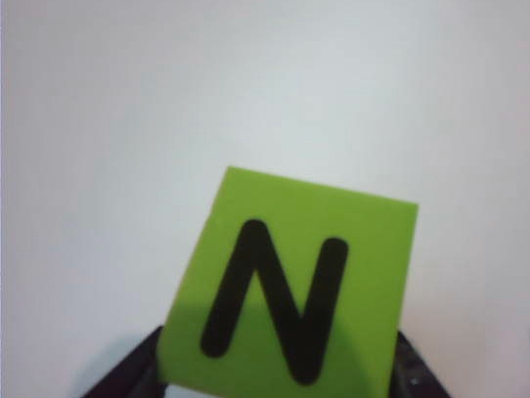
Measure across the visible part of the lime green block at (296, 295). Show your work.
Actual size ~ 4.6 cm
Opposite edges: (184, 274), (399, 316)
Size in pixels = sqrt((399 - 184)**2 + (316 - 274)**2) = 219 px
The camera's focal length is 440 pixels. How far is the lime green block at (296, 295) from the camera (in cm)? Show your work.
Distance = focal length * actual size / size in pixels = 440 * 4.6 / 219 = 9.2 cm
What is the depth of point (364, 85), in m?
0.214
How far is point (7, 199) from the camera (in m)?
0.192
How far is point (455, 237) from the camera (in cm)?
18.0
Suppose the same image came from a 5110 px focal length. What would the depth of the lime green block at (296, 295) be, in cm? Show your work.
Distance = focal length * actual size / size in pixels = 5110 * 4.6 / 219 = 107.3 cm
